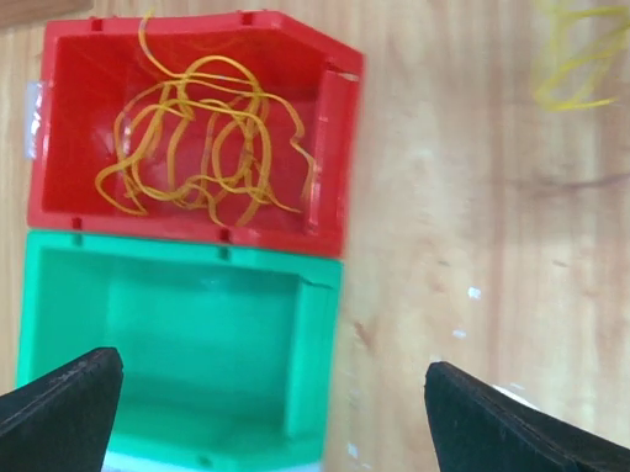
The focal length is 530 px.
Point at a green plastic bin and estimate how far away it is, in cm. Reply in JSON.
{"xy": [215, 313], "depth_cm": 36.4}
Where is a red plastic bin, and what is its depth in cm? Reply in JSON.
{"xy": [305, 67], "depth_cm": 30.6}
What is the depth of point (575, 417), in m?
0.31
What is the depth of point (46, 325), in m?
0.32
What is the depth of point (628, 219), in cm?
30.3
